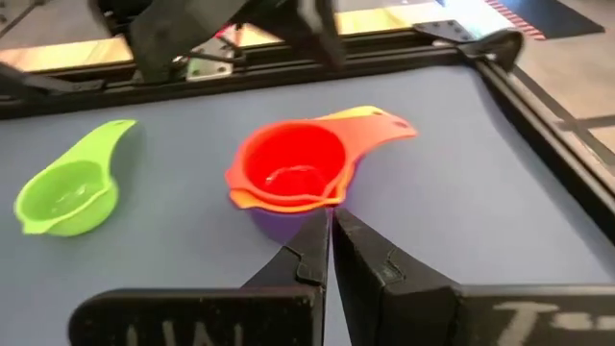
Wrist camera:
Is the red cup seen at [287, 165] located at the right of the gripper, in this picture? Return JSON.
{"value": false}
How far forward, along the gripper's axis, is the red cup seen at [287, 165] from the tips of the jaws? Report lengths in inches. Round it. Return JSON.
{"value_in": 5}
